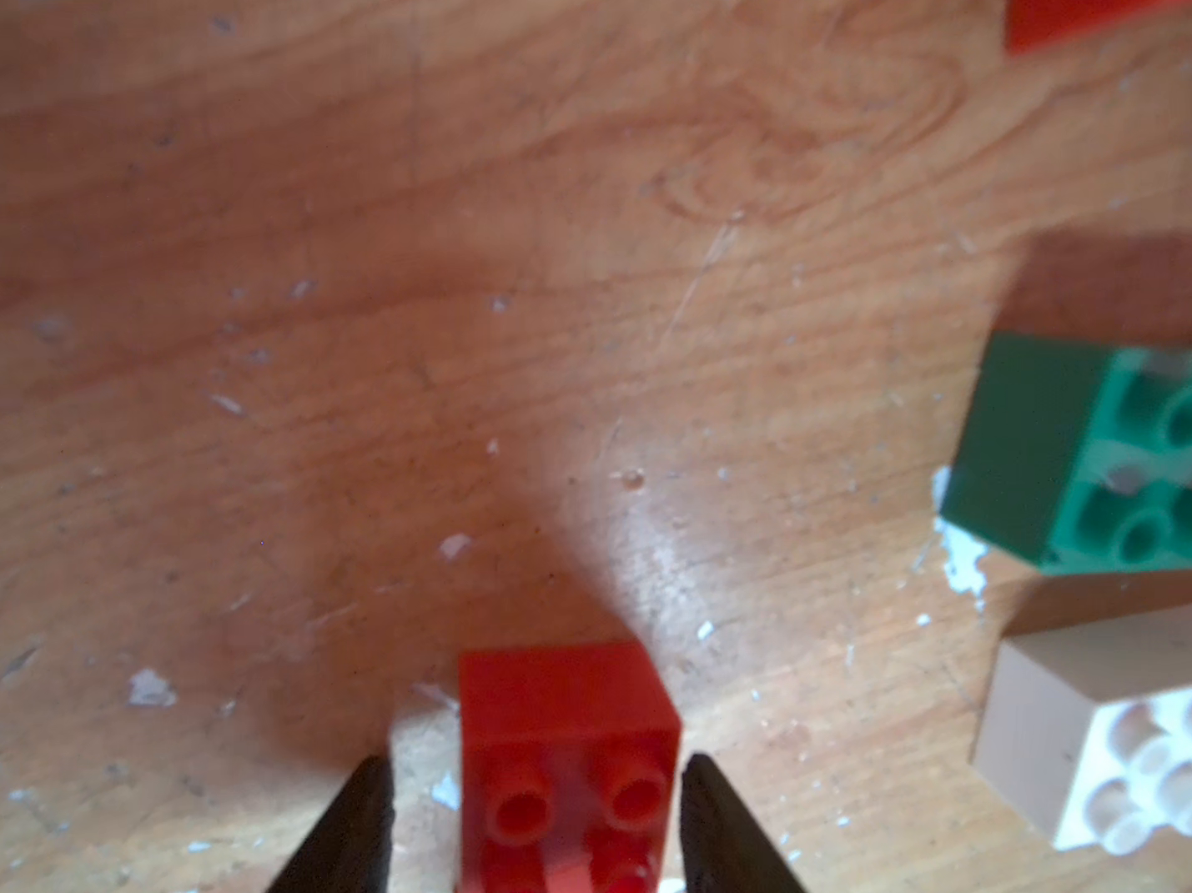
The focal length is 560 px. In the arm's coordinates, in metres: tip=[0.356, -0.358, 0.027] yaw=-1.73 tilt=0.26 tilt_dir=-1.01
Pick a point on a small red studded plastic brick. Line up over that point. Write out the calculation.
Small red studded plastic brick: at (568, 715)
Spot straight below the gripper: (535, 787)
Error right in the image ~ 0.004 m
Error up in the image ~ 0.021 m
Image right, in the arm's axes = (cos(yaw), sin(yaw)) = (cos(-1.73), sin(-1.73)) = (-0.159, -0.987)
Image up, in the arm's axes = (-sin(yaw), cos(yaw)) = (0.987, -0.159)
Move = error right * image right + error up * image up = 0.004 * (-0.159, -0.987) + 0.021 * (0.987, -0.159) = (0.020, -0.007) m
New position = tip + move = (0.356, -0.358) + (0.020, -0.007) = (0.376, -0.365) m
Length of the move = sqrt(0.020**2 + (-0.007)**2) = 0.021 m
Lined up to begin with (within 0.02 m)? 0.021 >= 0.02, so no
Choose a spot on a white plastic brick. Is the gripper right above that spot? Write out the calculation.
White plastic brick: at (1153, 719)
Spot straight below the gripper: (535, 787)
Error right in the image ~ 0.108 m
Error up in the image ~ 0.007 m
Image right, in the arm's axes = (cos(yaw), sin(yaw)) = (cos(-1.73), sin(-1.73)) = (-0.159, -0.987)
Image up, in the arm's axes = (-sin(yaw), cos(yaw)) = (0.987, -0.159)
Move = error right * image right + error up * image up = 0.108 * (-0.159, -0.987) + 0.007 * (0.987, -0.159) = (-0.010, -0.108) m
New position = tip + move = (0.356, -0.358) + (-0.010, -0.108) = (0.346, -0.466) m
Length of the move = sqrt((-0.010)**2 + (-0.108)**2) = 0.108 m
Lined up (within 0.02 m)? 0.108 >= 0.02, so no
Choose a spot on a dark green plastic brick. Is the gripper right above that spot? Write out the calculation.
Dark green plastic brick: at (1136, 458)
Spot straight below the gripper: (535, 787)
Error right in the image ~ 0.085 m
Error up in the image ~ 0.054 m
Image right, in the arm's axes = (cos(yaw), sin(yaw)) = (cos(-1.73), sin(-1.73)) = (-0.159, -0.987)
Image up, in the arm's axes = (-sin(yaw), cos(yaw)) = (0.987, -0.159)
Move = error right * image right + error up * image up = 0.085 * (-0.159, -0.987) + 0.054 * (0.987, -0.159) = (0.040, -0.092) m
New position = tip + move = (0.356, -0.358) + (0.040, -0.092) = (0.396, -0.450) m
Length of the move = sqrt(0.040**2 + (-0.092)**2) = 0.100 m
Lined up (within 0.02 m)? 0.100 >= 0.02, so no
